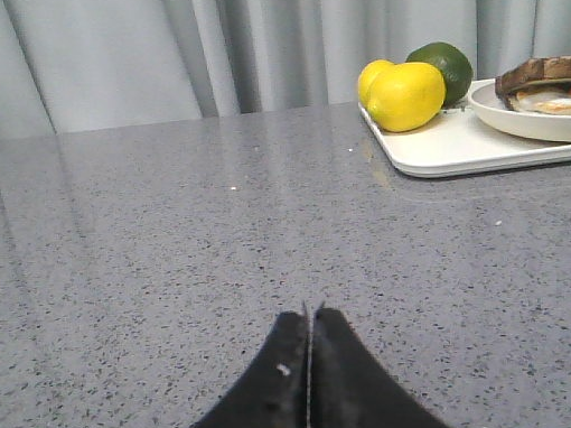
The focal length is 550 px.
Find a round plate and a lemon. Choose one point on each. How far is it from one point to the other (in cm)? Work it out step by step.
Round plate: pixel (524, 124), depth: about 44.7 cm
Lemon: pixel (405, 96), depth: about 50.7 cm
Gap across the image: about 9.2 cm
Depth gap = 50.7 - 44.7 = 6.0 cm
Straight-line distance = sqrt(gap across the image^2 + depth gap^2) = sqrt(9.2^2 + 6.0^2) = 11.0 cm
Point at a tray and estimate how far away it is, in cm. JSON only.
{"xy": [455, 145], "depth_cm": 48.4}
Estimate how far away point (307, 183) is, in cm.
44.2
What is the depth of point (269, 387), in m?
0.087
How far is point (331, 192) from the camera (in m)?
0.418
